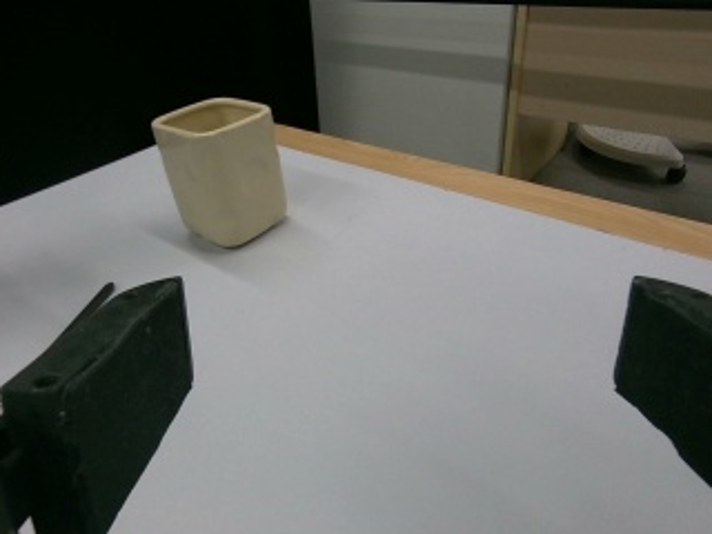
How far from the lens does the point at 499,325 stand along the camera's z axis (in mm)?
324

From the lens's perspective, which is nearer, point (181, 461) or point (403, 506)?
point (403, 506)

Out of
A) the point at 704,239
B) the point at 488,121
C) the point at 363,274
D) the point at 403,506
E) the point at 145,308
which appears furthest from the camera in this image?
the point at 488,121

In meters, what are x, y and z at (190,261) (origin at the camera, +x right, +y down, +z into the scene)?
(-0.143, -0.005, 0.418)

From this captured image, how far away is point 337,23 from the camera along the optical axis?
5.516 ft

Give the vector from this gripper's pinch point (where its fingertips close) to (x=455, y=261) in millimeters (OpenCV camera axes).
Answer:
(70, -11, 275)

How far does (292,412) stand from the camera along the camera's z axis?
27.9 cm

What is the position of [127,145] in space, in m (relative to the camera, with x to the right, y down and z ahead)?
(-0.514, -0.274, 1.090)

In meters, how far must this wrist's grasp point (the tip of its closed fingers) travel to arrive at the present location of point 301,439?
0.180

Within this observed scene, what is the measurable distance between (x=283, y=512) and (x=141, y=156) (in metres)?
0.537

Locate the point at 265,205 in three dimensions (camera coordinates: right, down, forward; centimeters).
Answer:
(-7.9, -5.4, 42.5)

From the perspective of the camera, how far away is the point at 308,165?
56.6 centimetres

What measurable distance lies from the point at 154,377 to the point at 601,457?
23.9 cm

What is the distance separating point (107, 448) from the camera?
0.065 m

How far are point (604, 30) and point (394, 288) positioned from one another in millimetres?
1236

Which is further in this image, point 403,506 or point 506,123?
point 506,123

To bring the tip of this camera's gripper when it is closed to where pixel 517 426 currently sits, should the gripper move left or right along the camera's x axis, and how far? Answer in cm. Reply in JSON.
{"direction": "right", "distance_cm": 7.8}

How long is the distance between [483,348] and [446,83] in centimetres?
140.3

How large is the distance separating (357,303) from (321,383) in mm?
77

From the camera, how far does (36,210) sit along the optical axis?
0.527m

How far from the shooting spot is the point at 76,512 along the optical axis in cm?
6.0

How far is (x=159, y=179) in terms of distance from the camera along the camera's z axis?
0.568 metres

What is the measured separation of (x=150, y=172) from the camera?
0.587 meters

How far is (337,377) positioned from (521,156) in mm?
1520

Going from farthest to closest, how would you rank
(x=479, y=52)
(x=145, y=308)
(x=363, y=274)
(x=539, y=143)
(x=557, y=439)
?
(x=539, y=143)
(x=479, y=52)
(x=363, y=274)
(x=557, y=439)
(x=145, y=308)

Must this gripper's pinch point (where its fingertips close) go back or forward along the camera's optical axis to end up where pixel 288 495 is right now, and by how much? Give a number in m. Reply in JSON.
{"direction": "forward", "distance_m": 0.126}

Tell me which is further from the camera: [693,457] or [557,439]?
[557,439]
